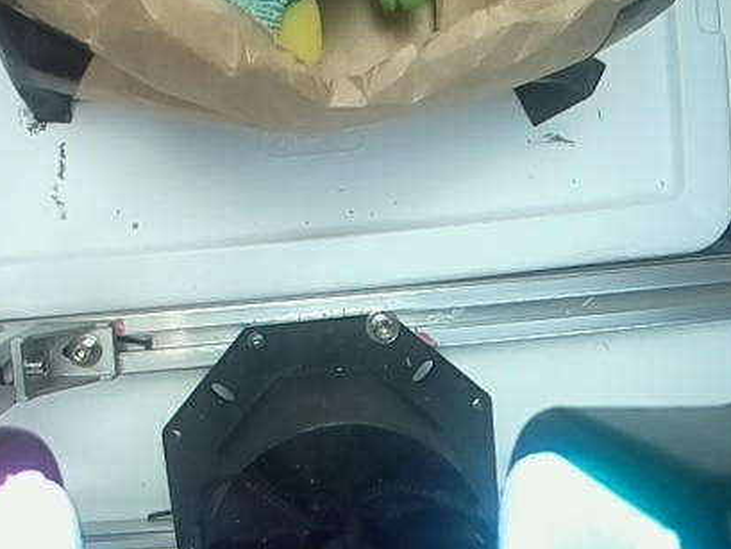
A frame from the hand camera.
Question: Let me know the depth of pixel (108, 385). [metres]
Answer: 0.256 metres

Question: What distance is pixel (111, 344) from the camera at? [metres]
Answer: 0.251 metres

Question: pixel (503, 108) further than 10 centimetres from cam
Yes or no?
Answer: yes

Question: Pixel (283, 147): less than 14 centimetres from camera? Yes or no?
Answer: no

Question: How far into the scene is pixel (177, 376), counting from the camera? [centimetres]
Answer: 26.1 centimetres

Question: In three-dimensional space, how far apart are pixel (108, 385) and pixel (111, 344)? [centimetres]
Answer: 2.0 centimetres

